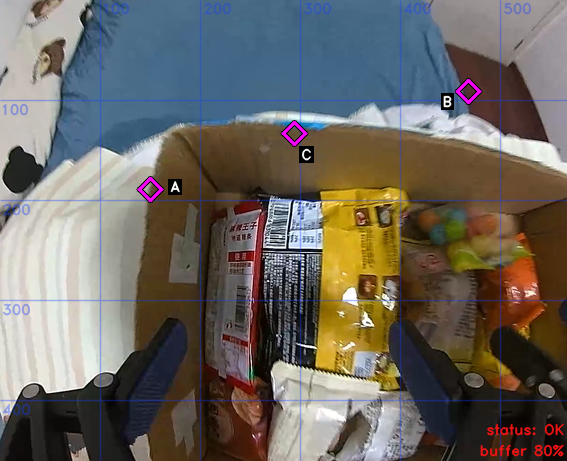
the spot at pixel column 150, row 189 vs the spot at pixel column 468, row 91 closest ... the spot at pixel column 150, row 189
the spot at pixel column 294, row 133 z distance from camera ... 0.14 m
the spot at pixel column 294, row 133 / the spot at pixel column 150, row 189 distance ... 0.08 m
